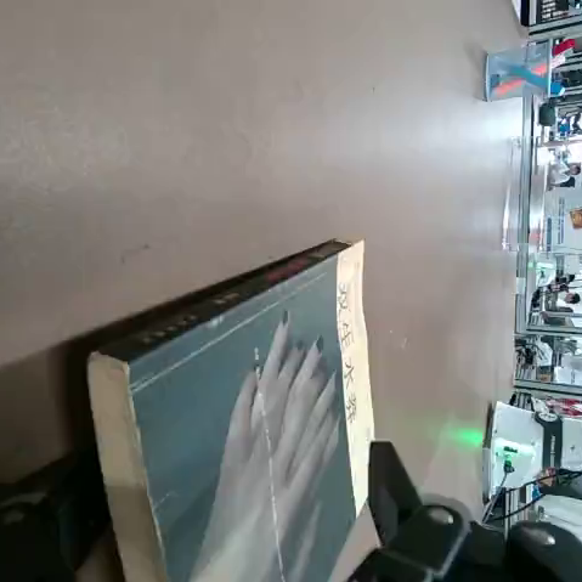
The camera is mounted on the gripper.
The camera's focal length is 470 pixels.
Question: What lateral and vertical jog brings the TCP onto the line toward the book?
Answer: 0.4 cm left and 1.5 cm up

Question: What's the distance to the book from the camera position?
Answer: 15.7 cm

